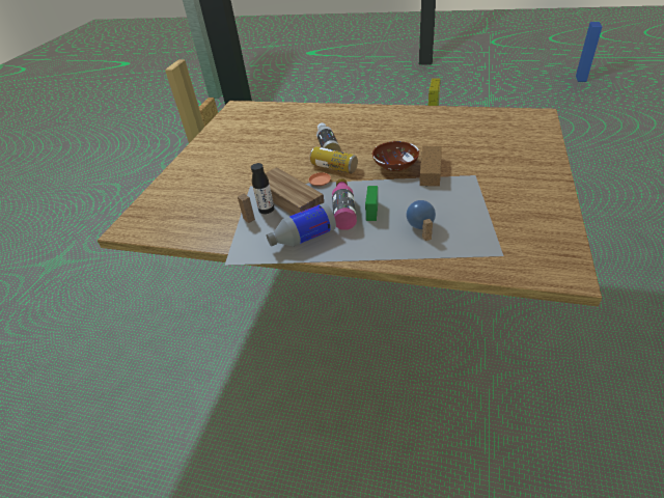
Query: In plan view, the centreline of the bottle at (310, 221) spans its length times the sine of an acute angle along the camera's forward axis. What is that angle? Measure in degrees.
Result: 29°
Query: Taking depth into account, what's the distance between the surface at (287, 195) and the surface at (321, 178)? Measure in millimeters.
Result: 158 millimeters
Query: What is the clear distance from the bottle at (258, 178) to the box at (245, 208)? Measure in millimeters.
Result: 25 millimeters
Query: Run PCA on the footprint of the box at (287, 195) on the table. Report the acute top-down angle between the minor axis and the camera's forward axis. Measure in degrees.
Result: 48°
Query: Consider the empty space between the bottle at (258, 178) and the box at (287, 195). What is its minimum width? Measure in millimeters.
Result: 8 millimeters
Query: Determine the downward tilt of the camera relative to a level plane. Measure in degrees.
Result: 41°
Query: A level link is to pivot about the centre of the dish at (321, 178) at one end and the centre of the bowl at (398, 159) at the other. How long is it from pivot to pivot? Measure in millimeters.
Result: 222 millimeters
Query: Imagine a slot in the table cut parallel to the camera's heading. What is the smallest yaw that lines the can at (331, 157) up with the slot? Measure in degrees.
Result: 56°
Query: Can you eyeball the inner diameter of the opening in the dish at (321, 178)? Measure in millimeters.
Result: 59 millimeters
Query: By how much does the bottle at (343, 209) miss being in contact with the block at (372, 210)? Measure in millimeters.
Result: 24 millimeters
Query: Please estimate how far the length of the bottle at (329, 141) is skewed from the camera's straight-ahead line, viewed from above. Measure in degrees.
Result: 8°
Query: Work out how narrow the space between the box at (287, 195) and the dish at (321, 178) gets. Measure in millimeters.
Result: 40 millimeters
